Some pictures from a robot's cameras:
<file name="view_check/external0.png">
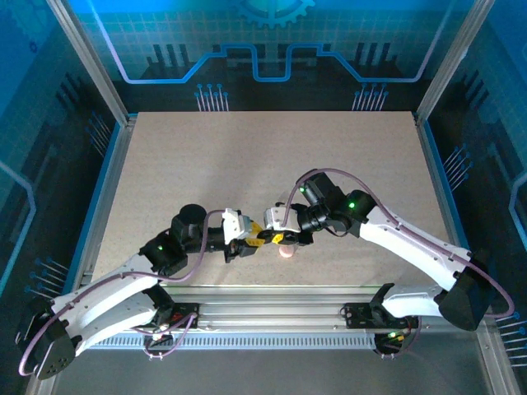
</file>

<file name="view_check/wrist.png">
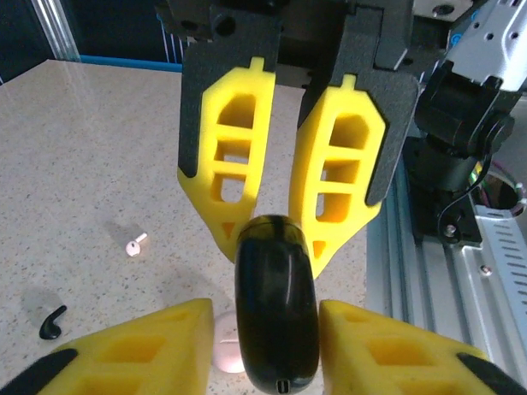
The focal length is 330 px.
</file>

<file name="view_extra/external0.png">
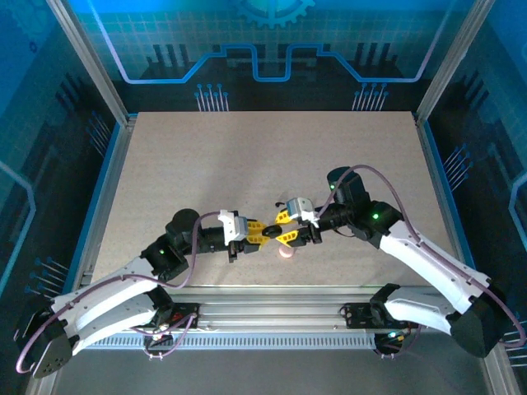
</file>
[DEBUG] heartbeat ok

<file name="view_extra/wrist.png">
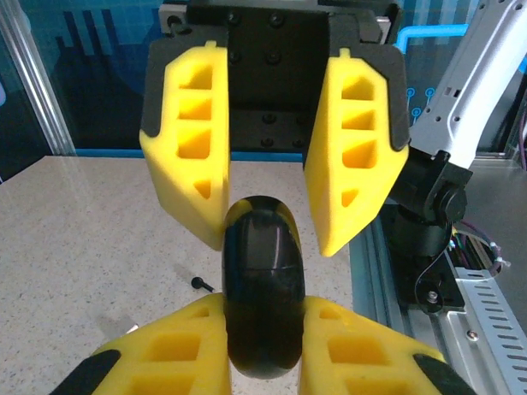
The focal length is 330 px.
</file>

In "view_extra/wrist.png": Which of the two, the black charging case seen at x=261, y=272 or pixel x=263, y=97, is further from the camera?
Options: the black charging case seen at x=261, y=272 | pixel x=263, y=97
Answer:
pixel x=263, y=97
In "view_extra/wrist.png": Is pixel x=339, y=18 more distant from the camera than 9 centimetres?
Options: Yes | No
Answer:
Yes
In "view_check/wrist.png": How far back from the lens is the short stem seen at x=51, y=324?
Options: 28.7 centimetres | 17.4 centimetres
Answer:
28.7 centimetres
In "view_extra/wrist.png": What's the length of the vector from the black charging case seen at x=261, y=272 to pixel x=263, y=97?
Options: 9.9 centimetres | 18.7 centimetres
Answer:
9.9 centimetres
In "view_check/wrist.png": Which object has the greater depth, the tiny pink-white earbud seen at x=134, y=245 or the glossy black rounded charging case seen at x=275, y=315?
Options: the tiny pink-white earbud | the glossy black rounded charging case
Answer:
the tiny pink-white earbud
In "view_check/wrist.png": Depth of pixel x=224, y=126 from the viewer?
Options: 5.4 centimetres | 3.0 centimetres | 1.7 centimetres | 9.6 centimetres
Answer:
9.6 centimetres
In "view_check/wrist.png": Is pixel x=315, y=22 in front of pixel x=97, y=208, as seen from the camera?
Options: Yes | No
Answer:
Yes
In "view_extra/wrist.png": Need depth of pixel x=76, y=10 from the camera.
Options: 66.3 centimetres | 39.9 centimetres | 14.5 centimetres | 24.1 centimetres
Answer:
66.3 centimetres
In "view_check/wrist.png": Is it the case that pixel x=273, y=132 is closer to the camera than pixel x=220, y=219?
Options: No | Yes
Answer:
No
